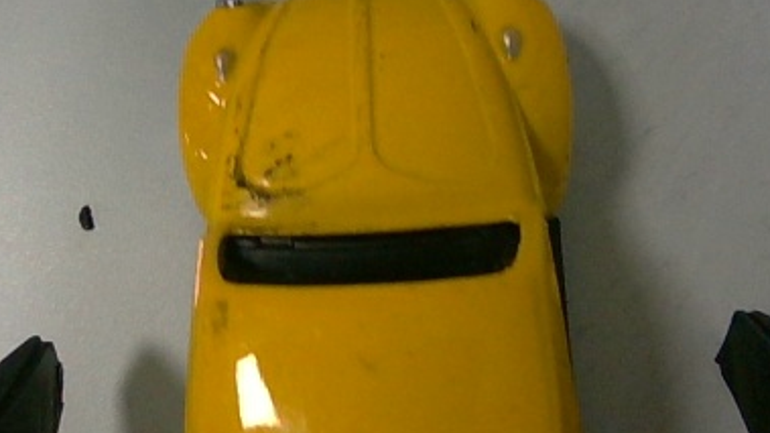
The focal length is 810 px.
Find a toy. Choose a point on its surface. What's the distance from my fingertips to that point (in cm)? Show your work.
Where the fingertips would meet: at (356, 346), depth ≈ 10.0 cm
Toy: at (374, 318), depth ≈ 8.0 cm
Ahead = object depth - fingertip depth = 8.0 - 10.0 = -2.0 cm
Right of the fingertips ≈ 0.0 cm
Down from the fingertips ≈ -0.7 cm
Total distance = √(ahead² + right² + down²) = √((-2.0)² + 0.0² + (-0.7)²) = 2.1 cm
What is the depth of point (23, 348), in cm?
9.1
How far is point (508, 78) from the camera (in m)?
0.091
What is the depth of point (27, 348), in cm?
9.1
